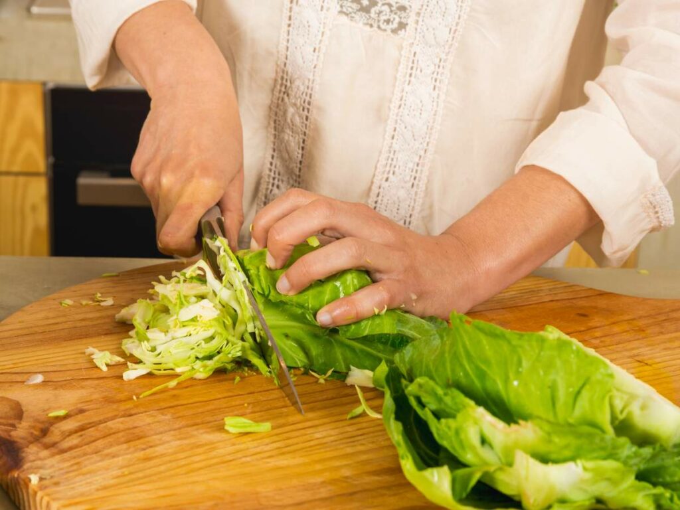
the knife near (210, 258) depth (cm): 100.1
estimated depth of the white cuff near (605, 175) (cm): 103.9
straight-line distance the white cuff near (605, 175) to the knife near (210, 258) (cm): 32.3
